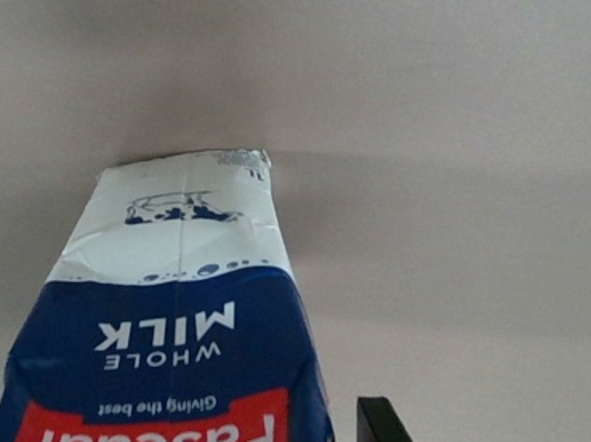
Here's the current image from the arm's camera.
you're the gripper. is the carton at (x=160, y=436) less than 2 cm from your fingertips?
no
